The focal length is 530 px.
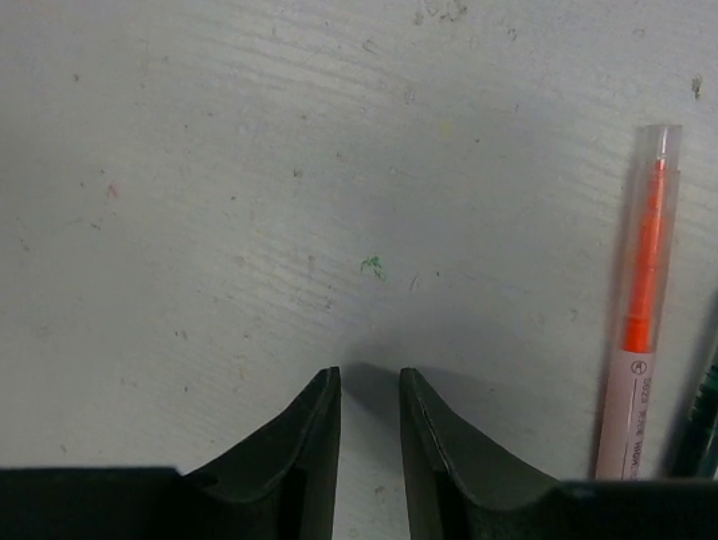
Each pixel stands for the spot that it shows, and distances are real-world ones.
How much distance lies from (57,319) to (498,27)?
0.16m

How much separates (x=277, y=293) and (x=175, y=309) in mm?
35

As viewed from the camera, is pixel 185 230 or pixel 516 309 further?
pixel 185 230

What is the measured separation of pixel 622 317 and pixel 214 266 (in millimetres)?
115

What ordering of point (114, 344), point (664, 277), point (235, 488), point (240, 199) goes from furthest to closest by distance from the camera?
point (114, 344) > point (240, 199) > point (664, 277) > point (235, 488)

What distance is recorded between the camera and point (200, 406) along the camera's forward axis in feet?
0.56

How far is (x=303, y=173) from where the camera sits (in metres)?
0.15

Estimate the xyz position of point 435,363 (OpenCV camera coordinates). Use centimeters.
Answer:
(2.1, 2.6, 14.7)

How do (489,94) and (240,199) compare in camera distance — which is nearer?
(489,94)

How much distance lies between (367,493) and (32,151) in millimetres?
150

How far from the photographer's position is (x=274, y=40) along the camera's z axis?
0.14 metres

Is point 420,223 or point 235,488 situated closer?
point 235,488

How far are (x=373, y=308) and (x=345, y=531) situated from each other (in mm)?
74

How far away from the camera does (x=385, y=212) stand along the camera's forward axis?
14.4cm

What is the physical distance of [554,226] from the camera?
133 millimetres

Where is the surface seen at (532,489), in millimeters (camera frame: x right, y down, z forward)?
(23, 29, 68)

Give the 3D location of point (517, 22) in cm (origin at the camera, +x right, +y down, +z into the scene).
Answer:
(3.8, -6.0, 12.7)

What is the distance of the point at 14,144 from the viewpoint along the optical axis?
170mm

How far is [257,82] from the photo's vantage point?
0.15 meters

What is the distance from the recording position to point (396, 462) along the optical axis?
0.16 m

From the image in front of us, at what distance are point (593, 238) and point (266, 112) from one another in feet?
0.30

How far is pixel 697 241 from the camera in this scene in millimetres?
125

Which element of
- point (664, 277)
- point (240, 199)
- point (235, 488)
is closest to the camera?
point (235, 488)
